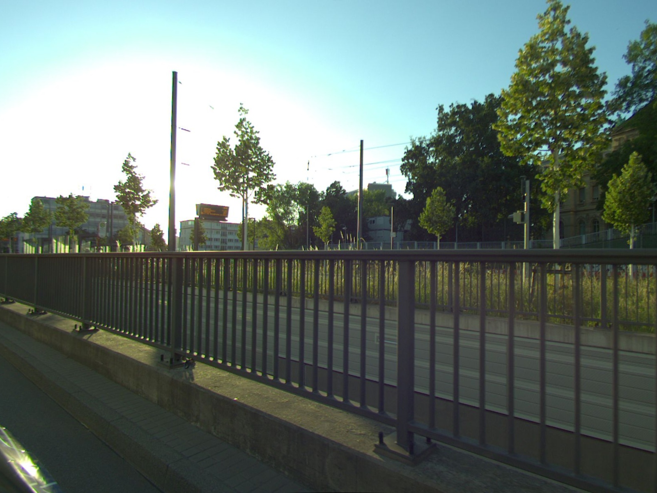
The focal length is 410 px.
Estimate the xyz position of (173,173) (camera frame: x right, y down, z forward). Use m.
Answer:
(-7.22, -3.32, 19.40)

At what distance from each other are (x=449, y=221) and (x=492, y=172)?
77.6ft

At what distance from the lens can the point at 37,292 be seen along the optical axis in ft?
22.6

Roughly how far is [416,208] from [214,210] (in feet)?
109

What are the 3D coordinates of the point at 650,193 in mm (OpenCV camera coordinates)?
(14802, -2372, 18388)

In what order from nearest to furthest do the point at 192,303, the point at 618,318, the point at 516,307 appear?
1. the point at 618,318
2. the point at 516,307
3. the point at 192,303

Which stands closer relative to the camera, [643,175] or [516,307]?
[516,307]

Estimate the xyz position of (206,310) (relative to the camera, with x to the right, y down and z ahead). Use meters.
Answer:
(-3.82, 1.95, 12.98)

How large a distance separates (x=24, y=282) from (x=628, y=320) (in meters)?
10.5

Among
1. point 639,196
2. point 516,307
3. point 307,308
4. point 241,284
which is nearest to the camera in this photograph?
point 516,307

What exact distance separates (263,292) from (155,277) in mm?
8020

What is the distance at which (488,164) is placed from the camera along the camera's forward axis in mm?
43166

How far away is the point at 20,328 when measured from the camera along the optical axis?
699 centimetres

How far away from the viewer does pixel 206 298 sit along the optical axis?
13125 millimetres

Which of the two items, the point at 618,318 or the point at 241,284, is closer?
the point at 618,318

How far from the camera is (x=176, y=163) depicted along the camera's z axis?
64.2 feet

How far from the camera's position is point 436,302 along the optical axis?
8580 millimetres

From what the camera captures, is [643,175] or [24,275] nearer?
[24,275]

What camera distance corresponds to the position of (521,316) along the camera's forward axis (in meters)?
7.83

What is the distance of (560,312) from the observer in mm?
7630

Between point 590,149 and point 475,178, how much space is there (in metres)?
39.4

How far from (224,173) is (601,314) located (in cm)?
1170

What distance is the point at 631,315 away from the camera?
251 inches
